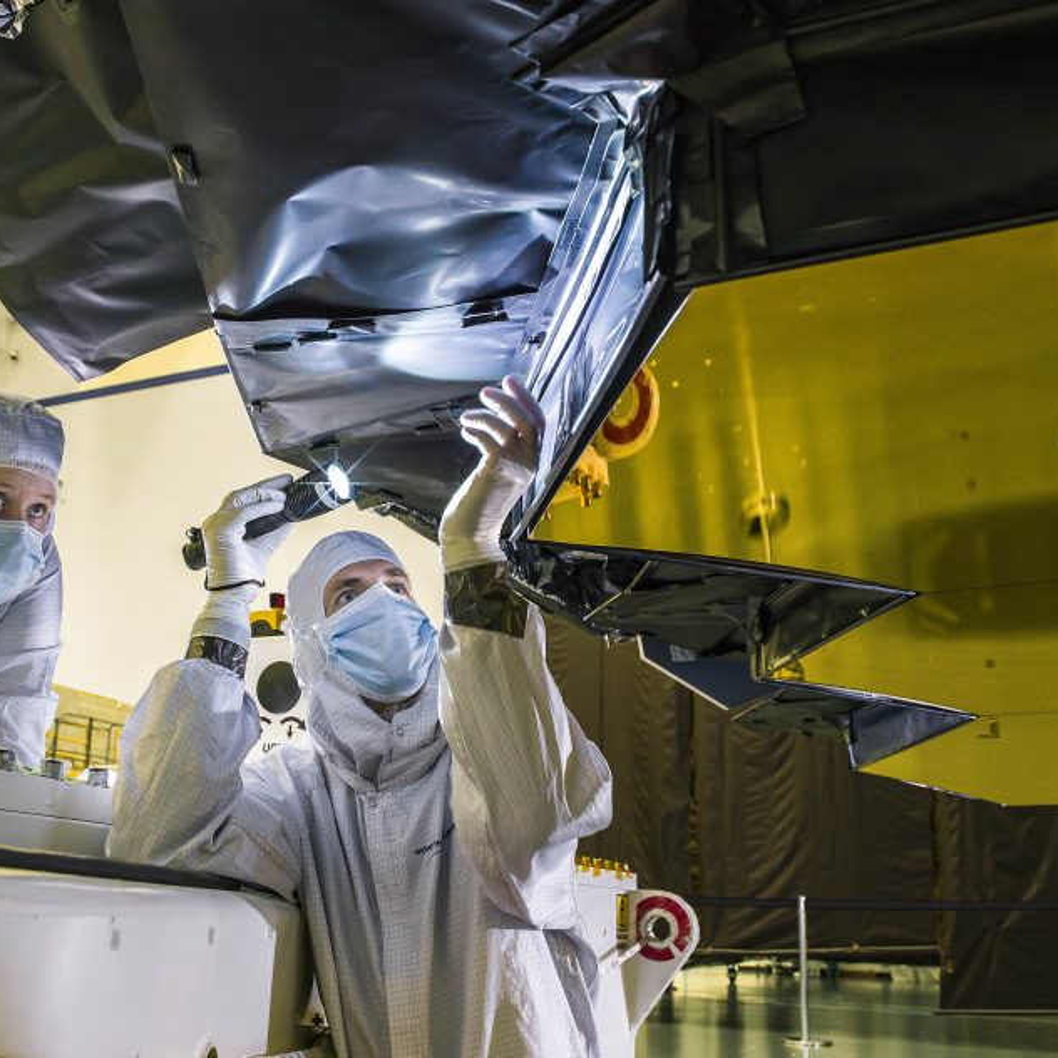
* **pixel (223, 136) z-depth:** 1.64 meters
* **camera depth of pixel (988, 498):** 1.59 meters
* **range to the blue surgical face mask seen at (380, 643):** 2.14 meters
